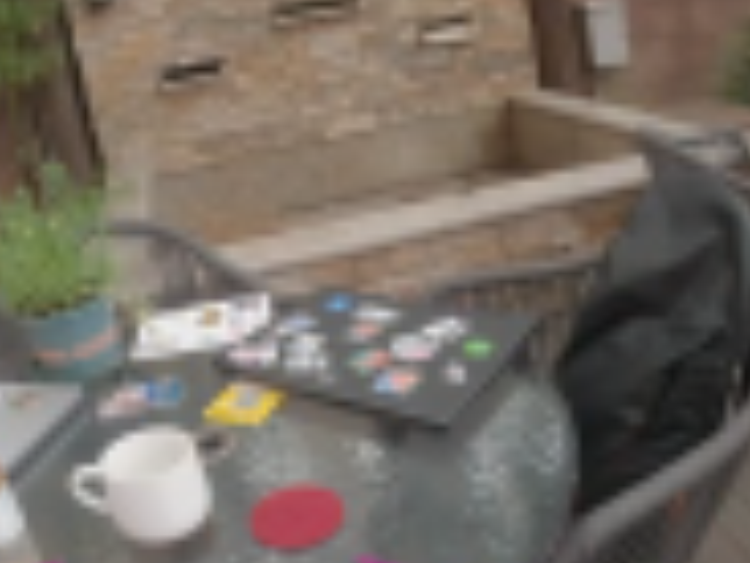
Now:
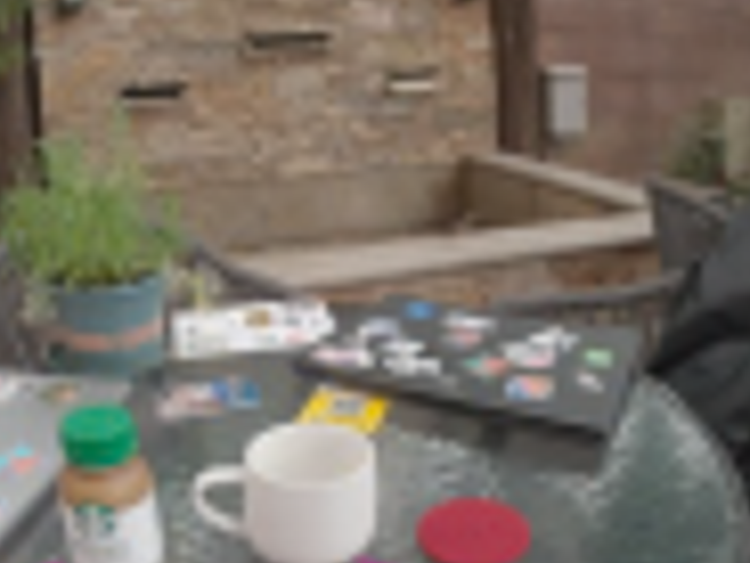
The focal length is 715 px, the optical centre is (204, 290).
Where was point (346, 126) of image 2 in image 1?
[385, 81]
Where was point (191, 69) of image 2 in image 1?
[226, 44]
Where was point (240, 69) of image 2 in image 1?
[273, 38]
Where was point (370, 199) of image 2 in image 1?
[419, 150]
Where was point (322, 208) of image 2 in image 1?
[370, 163]
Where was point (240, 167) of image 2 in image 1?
[285, 133]
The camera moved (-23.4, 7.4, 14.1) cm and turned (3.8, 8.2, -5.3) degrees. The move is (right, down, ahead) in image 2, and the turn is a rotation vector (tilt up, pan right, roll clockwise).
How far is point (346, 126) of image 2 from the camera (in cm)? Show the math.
Same point in image 1: (385, 81)
Lens distortion: too large to triangulate
Depth by eye ≈ 387.1 cm
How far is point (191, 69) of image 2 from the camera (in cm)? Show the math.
Same point in image 1: (226, 44)
Lens distortion: too large to triangulate
Depth by eye ≈ 354.0 cm
